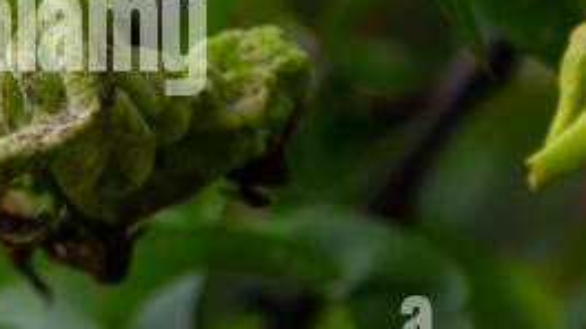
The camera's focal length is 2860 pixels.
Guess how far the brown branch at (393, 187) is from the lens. 655 mm
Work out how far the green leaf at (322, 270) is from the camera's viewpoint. 578 mm
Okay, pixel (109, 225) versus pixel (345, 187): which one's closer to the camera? pixel (109, 225)
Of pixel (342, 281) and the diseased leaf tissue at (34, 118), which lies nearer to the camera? the diseased leaf tissue at (34, 118)
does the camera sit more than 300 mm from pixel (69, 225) yes
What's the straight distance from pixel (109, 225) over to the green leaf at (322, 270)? 137 mm
